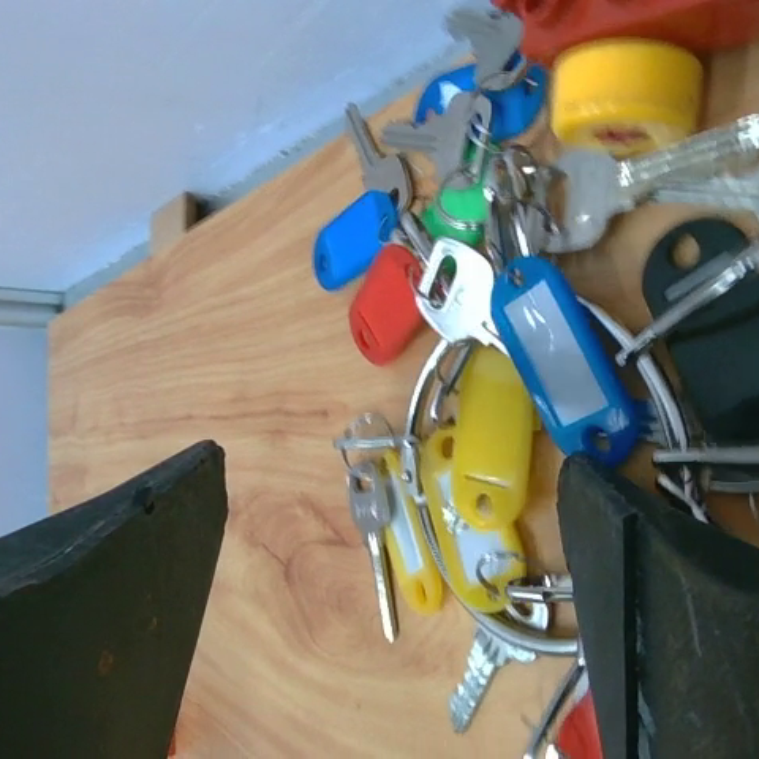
1. Give your best guess for how wide the keys is.
0.018 metres
2. If you measured the keys with a tape, what would you get along its longest side?
0.047 metres
3. Which of the wooden table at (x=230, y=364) and the black fob is the camera farther from?
the wooden table
4. Which has the lower depth value, the yellow cylinder or the keys?
the yellow cylinder
